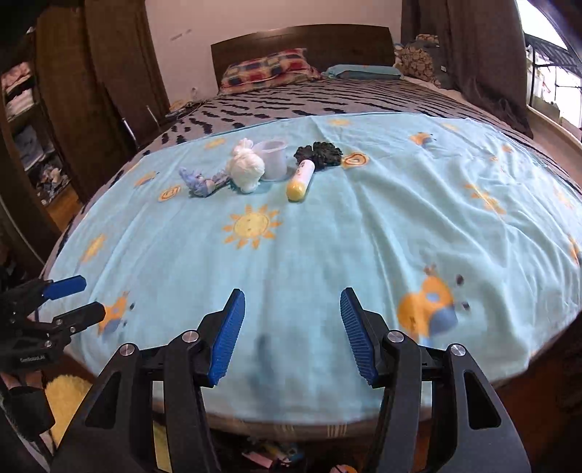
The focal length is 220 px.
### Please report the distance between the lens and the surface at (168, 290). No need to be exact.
About 18 cm

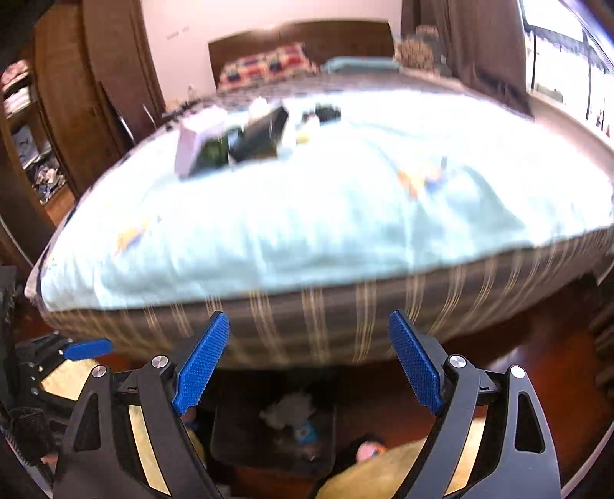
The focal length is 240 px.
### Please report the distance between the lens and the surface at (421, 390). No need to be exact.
About 7 cm

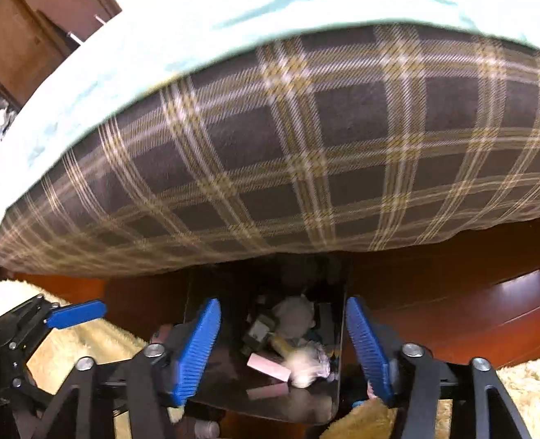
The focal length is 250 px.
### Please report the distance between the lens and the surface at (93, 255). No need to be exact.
About 13 cm

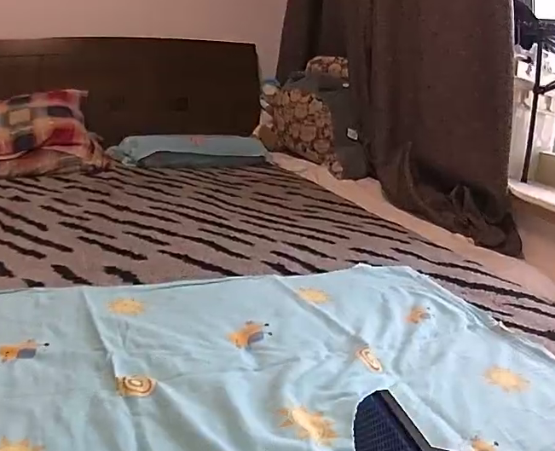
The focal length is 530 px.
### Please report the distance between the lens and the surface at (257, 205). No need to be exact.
About 143 cm

